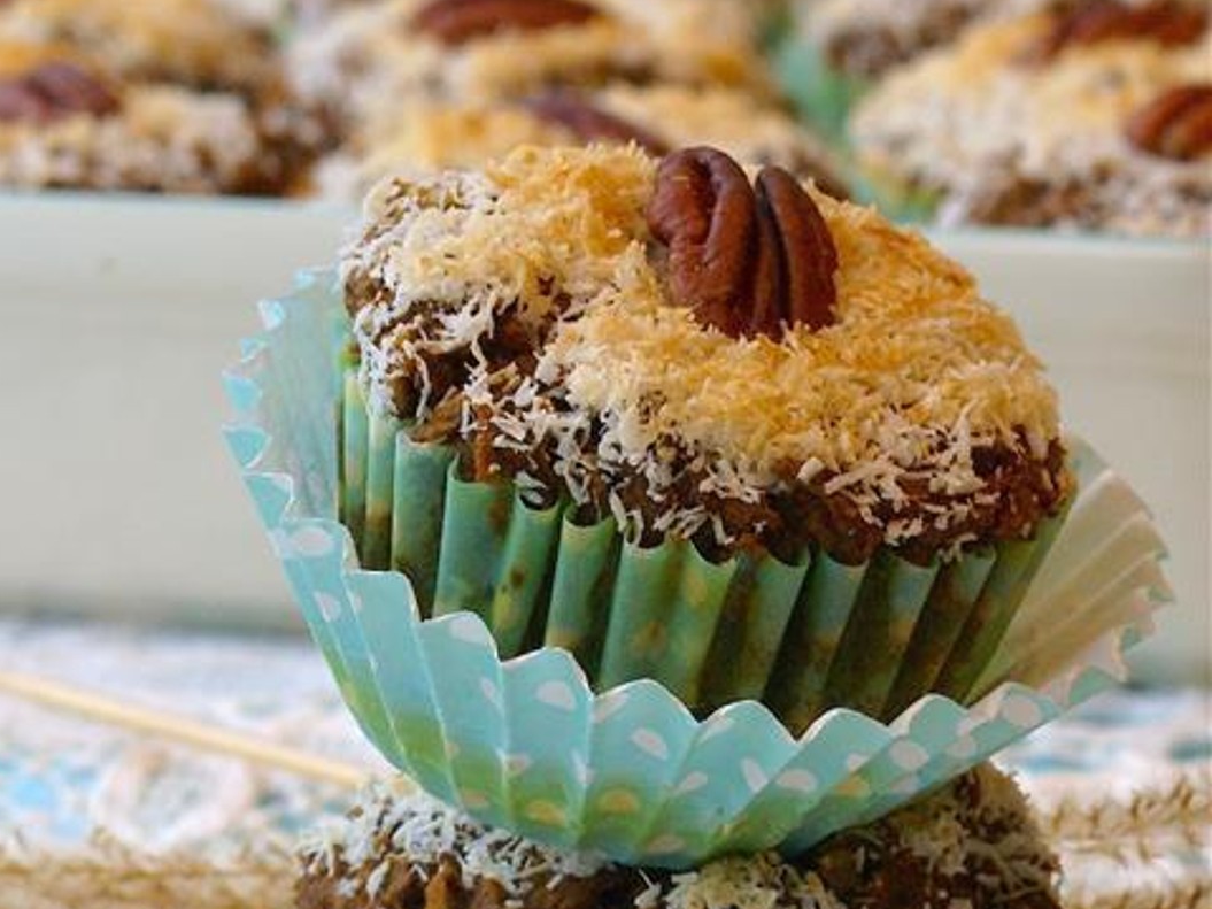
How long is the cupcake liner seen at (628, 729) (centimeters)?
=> 7.4
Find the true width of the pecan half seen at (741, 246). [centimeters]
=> 2.0
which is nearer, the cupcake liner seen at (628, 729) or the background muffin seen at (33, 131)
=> cupcake liner
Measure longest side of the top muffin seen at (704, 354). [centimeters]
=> 6.5
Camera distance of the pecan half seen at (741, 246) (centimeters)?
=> 35.4
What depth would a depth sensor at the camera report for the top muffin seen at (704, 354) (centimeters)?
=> 34.9
